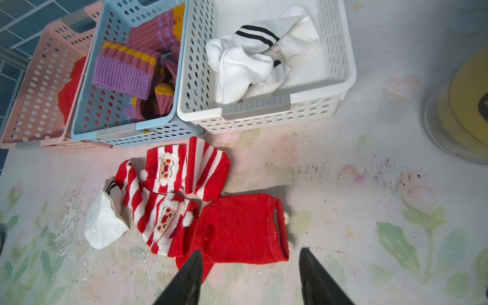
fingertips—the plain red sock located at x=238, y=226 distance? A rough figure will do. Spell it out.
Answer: fifteen centimetres
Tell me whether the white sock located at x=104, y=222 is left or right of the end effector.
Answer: left
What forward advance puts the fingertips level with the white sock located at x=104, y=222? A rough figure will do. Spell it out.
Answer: sixteen centimetres
